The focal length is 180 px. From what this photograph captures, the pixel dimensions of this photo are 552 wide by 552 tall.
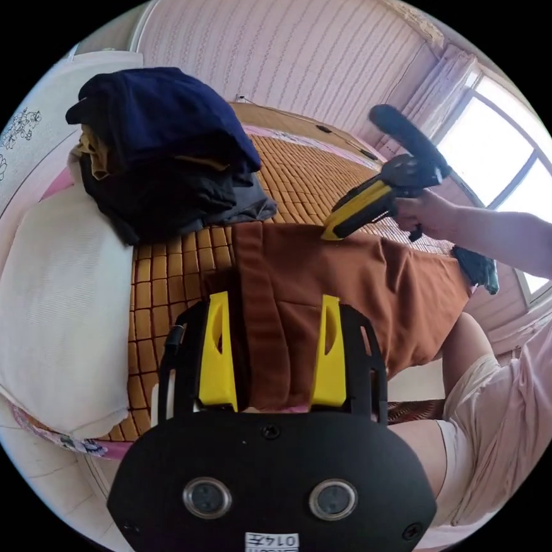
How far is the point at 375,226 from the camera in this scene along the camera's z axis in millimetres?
635

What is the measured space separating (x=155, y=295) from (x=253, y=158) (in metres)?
0.31

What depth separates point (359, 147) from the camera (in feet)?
5.03

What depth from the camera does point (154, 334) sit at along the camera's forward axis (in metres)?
0.24

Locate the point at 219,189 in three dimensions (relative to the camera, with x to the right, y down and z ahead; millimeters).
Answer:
(-105, -164, 306)

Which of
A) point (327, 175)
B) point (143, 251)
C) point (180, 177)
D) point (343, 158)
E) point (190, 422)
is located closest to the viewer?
point (190, 422)

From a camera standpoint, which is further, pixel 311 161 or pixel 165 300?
pixel 311 161

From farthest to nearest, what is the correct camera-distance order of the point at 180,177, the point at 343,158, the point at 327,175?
the point at 343,158
the point at 327,175
the point at 180,177

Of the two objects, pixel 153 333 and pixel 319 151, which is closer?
pixel 153 333

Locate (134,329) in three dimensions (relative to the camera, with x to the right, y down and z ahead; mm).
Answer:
(-239, 84, 233)

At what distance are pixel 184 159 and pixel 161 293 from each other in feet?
0.75

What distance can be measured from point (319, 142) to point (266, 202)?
1.11 meters

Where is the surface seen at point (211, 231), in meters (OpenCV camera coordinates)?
(-0.143, -0.102, 0.378)

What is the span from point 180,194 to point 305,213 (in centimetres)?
37.1

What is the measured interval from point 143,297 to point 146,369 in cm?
12.7

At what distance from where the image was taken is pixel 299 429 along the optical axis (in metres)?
0.04

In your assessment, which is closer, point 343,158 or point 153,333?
point 153,333

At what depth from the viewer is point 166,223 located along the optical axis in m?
0.27

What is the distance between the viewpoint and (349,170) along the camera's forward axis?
923 mm

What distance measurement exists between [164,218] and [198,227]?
0.242 ft

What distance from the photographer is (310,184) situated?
2.082ft

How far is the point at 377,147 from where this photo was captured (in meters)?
2.25

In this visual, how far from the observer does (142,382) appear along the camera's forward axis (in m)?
0.20
